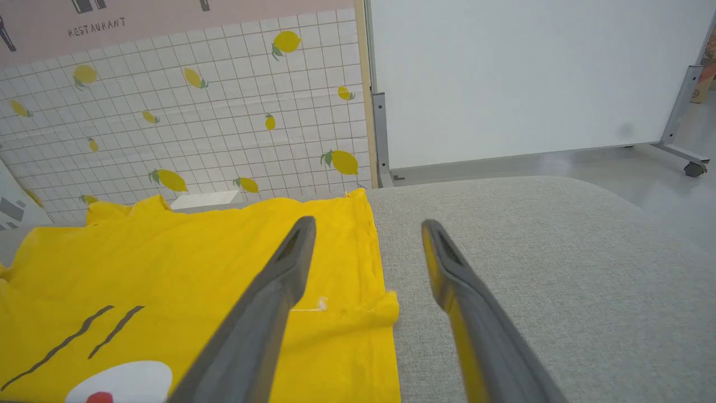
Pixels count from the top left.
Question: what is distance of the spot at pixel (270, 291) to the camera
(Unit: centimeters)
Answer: Somewhere near 7.6 centimeters.

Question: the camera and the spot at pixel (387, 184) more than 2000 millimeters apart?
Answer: no

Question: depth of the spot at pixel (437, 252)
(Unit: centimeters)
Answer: About 9.1 centimeters from the camera.

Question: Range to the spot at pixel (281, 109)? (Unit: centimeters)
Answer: Looks like 81.6 centimeters.

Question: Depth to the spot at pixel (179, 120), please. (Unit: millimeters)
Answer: Estimated at 827 millimeters.

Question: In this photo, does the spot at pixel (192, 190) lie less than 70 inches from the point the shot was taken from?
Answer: yes

